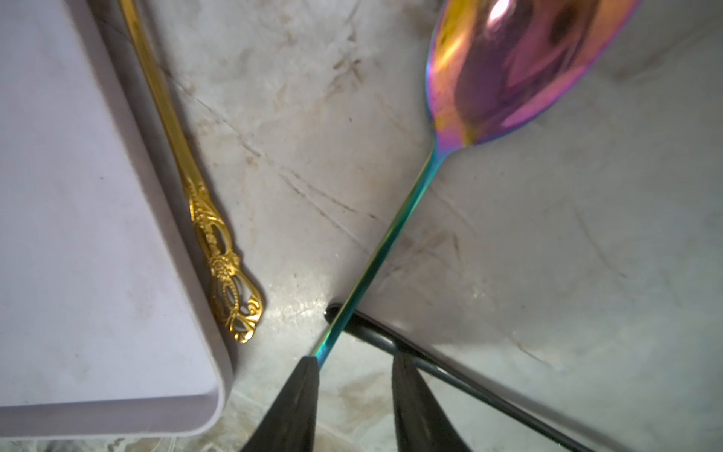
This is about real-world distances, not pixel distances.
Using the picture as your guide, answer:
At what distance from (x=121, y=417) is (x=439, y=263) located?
0.591 ft

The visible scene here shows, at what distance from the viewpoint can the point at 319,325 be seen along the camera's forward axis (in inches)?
4.28

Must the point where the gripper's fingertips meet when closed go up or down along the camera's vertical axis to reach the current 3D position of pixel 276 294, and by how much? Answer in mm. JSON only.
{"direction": "up", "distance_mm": 23}

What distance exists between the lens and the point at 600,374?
0.316 ft

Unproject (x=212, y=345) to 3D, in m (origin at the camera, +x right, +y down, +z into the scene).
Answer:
(-0.059, 0.047, 0.105)

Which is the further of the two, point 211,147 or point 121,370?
point 121,370

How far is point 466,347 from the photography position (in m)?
0.10

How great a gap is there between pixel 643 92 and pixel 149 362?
0.715ft

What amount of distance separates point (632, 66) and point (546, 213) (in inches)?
1.64

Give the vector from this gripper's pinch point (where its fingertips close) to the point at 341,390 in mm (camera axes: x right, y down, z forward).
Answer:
(-7, 21, 22)

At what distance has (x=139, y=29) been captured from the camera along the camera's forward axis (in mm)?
81

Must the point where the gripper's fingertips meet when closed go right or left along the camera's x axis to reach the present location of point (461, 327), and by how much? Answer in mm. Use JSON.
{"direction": "right", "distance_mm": 41}

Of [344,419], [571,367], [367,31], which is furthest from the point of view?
[344,419]

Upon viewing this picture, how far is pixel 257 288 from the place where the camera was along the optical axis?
107 mm

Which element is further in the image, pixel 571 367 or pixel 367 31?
pixel 571 367

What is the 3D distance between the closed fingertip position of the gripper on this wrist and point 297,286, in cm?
3.8

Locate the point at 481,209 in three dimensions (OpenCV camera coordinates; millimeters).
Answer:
(42, -5, 86)

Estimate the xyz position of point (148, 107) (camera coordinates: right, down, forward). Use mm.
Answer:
(-75, -40, 92)

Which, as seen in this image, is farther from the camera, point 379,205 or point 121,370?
point 121,370

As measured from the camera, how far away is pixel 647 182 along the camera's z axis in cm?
7.7

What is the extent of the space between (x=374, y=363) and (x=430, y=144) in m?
0.09

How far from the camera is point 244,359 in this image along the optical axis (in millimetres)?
121

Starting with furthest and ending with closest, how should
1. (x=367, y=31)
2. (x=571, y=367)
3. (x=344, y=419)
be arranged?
1. (x=344, y=419)
2. (x=571, y=367)
3. (x=367, y=31)

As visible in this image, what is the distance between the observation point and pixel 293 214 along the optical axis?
0.10 metres

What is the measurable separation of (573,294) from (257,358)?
5.20 inches

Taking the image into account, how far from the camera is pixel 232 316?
11.0cm

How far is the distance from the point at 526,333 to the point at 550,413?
1.50 inches
